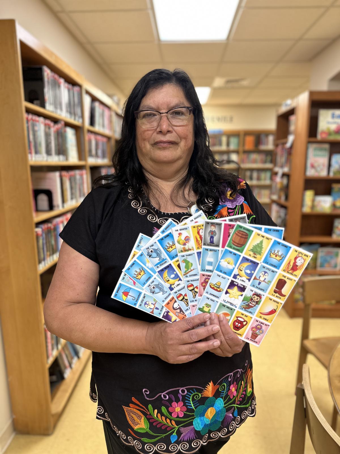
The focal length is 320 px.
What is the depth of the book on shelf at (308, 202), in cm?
356.8
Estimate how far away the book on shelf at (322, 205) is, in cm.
356.2
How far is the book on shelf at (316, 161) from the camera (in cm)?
349.4
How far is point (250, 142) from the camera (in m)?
7.59
